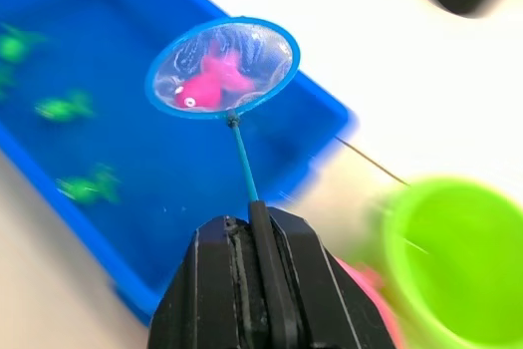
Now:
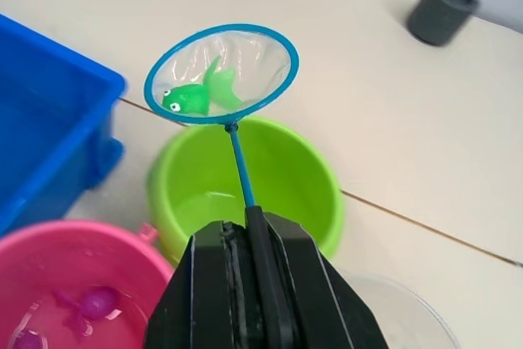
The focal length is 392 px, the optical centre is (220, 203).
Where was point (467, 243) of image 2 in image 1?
out of view
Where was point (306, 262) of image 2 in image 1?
on the gripper
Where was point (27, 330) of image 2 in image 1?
hidden
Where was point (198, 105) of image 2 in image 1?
moved
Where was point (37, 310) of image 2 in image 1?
hidden
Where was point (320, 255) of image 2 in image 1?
on the gripper
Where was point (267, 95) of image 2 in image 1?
moved
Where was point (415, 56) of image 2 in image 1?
out of view
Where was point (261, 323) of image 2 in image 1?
on the gripper
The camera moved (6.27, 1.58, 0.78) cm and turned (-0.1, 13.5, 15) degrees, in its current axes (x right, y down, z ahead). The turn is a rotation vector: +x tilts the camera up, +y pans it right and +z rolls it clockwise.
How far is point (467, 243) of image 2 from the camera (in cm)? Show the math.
Match in image 1: out of view, so can't triangulate
Depth by eye ≈ 33.4 cm
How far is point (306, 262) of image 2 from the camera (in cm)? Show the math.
Match in image 1: it moves with the camera, so can't triangulate
Depth by eye ≈ 6.8 cm
